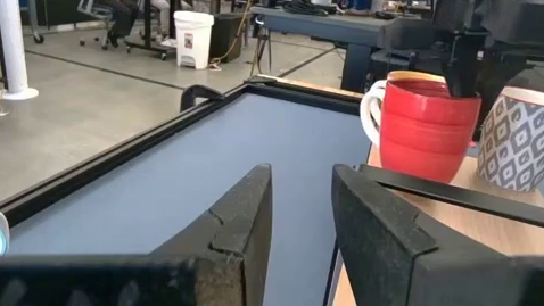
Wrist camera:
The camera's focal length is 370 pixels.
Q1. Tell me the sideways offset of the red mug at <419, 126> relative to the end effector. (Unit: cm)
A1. Right: 13.1 cm.

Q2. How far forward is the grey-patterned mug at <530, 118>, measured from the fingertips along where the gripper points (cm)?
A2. Roughly 26.6 cm.

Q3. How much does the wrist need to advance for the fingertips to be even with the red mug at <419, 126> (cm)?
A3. Roughly 22.8 cm.

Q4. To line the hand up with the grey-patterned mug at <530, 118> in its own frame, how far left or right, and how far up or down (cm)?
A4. Right: 26.6 cm; down: 8.1 cm.

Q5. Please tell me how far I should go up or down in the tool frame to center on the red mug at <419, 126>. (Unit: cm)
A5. Down: 7.5 cm.

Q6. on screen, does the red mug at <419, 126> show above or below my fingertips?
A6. Above.

